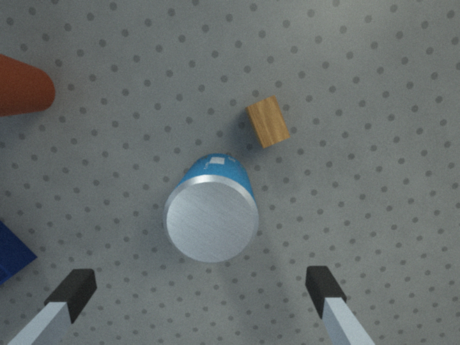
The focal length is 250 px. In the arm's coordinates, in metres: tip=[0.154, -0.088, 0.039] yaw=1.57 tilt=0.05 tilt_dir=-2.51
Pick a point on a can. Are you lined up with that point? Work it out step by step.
Can: pixel (212, 211)
Where the gripper would land: (212, 215)
Error right in the image ≈ 0.000 m
Error up in the image ≈ 0.003 m
Image right, in the arm's axes = (cos(yaw), sin(yaw)) = (cos(1.57), sin(1.57)) = (0.001, 1.000)
Image up, in the arm's axes = (-sin(yaw), cos(yaw)) = (-1.000, 0.001)
Move = error right × image right + error up × image up = 0.000 × (0.001, 1.000) + 0.003 × (-1.000, 0.001) = (-0.003, 0.000) m
Target = tip + move = (0.154, -0.088) + (-0.003, 0.000) = (0.151, -0.088) m
Length of the move = √((-0.003)² + 0.000²) = 0.003 m
Lined up (within 0.02 m)? 0.003 < 0.02, so yes
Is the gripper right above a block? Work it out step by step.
Block: pixel (267, 121)
Where the gripper would land: (212, 215)
Error right in the image ≈ 0.048 m
Error up in the image ≈ 0.066 m
Image right, in the arm's axes = (cos(yaw), sin(yaw)) = (cos(1.57), sin(1.57)) = (0.001, 1.000)
Image up, in the arm's axes = (-sin(yaw), cos(yaw)) = (-1.000, 0.001)
Move = error right × image right + error up × image up = 0.048 × (0.001, 1.000) + 0.066 × (-1.000, 0.001) = (-0.066, 0.048) m
Target = tip + move = (0.154, -0.088) + (-0.066, 0.048) = (0.088, -0.040) m
Length of the move = √((-0.066)² + 0.048²) = 0.082 m
Lined up (within 0.02 m)? 0.082 ≥ 0.02, so no
